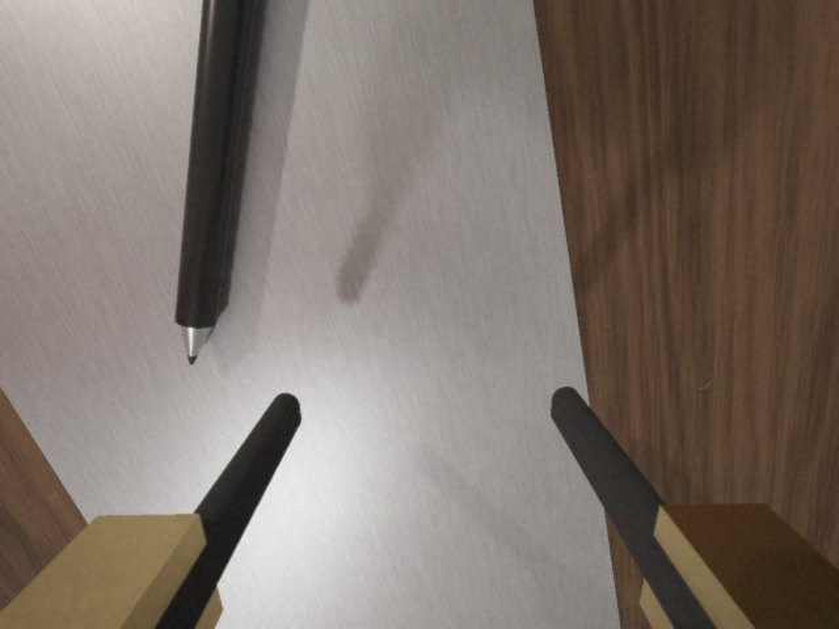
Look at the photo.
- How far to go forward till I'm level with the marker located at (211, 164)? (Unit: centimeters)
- Something like 2.3 centimeters.
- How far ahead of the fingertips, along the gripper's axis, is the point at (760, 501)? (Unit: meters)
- Roughly 0.036 meters ahead of the tips.
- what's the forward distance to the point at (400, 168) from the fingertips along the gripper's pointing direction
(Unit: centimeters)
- 3.7 centimeters more.
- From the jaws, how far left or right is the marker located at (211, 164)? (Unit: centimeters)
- 7.0 centimeters left, more or less.
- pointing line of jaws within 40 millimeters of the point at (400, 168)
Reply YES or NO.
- NO.
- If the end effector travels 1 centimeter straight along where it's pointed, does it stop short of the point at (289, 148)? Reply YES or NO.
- YES.
